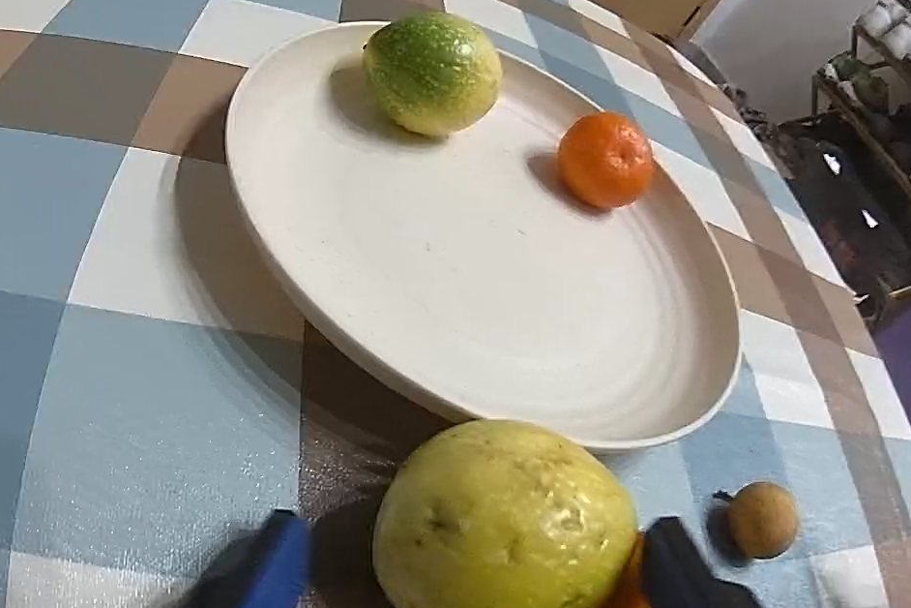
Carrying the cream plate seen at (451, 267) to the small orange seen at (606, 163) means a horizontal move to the right in the frame.
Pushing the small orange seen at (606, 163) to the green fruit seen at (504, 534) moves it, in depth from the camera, closer
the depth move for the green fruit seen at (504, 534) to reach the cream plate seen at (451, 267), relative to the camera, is farther
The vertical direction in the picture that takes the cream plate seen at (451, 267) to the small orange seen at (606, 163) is up.
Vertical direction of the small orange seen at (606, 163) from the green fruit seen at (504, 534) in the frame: up
